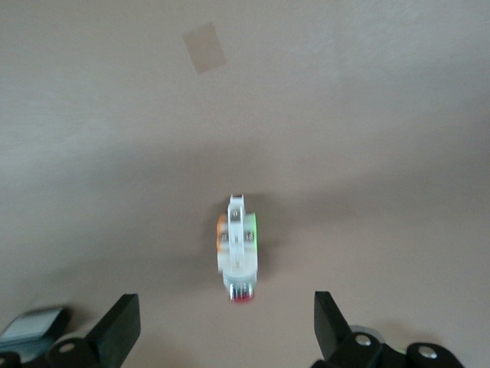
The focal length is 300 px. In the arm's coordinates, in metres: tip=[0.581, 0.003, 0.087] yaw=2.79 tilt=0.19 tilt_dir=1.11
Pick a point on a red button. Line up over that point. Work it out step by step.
Red button: at (242, 298)
Where the gripper would land: (234, 249)
Error right in the picture ≈ 0.004 m
Error up in the picture ≈ -0.044 m
Picture right, in the arm's axes = (cos(yaw), sin(yaw)) = (cos(2.79), sin(2.79)) = (-0.939, 0.344)
Picture up, in the arm's axes = (-sin(yaw), cos(yaw)) = (-0.344, -0.939)
Move = error right × picture right + error up × picture up = 0.004 × (-0.939, 0.344) + (-0.044) × (-0.344, -0.939) = (0.011, 0.043) m
Goal = tip + move = (0.581, 0.003) + (0.011, 0.043) = (0.592, 0.046) m
Length of the move = √(0.011² + 0.043²) = 0.044 m
Lined up before the move (within 0.02 m)? 0.044 ≥ 0.02, so no
